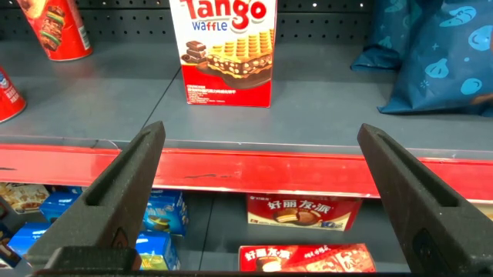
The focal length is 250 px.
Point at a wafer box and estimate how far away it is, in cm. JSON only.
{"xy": [225, 28], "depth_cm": 25.6}
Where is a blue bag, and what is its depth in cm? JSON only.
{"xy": [444, 84], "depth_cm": 24.4}
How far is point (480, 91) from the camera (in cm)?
23.7
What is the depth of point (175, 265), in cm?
52.7
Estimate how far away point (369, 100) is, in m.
0.311
